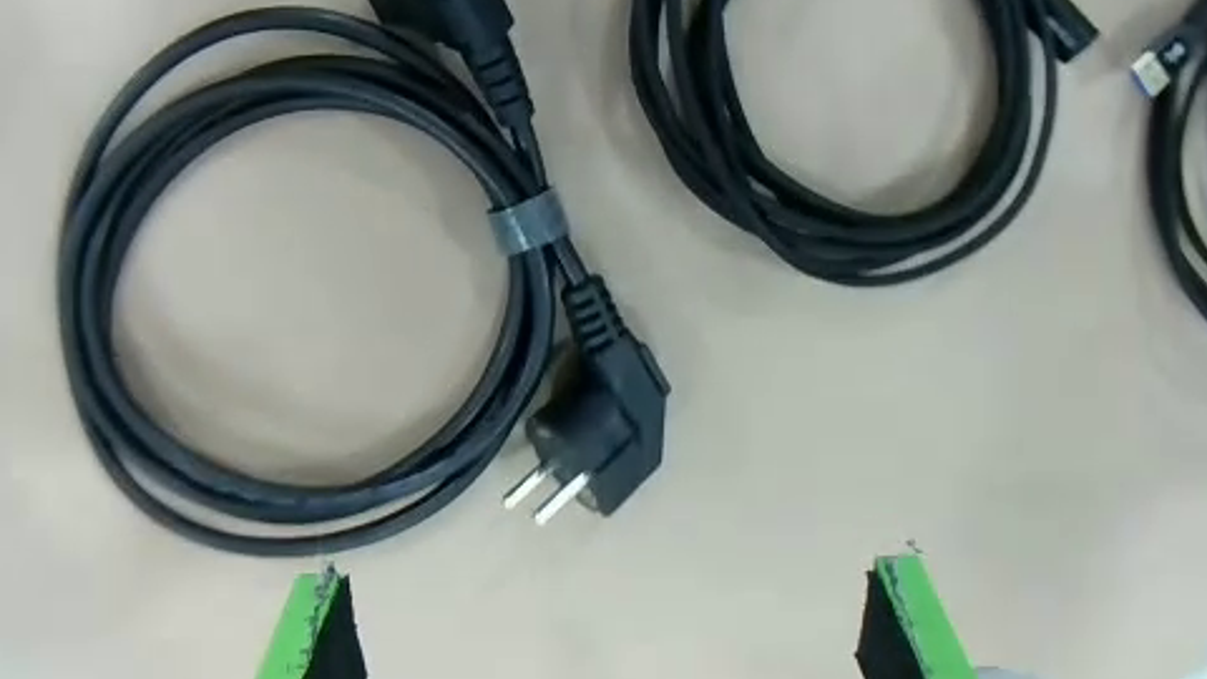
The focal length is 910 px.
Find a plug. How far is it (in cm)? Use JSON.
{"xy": [597, 436], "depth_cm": 24.8}
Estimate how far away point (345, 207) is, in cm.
24.9
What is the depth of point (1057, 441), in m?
0.306
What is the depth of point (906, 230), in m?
0.259
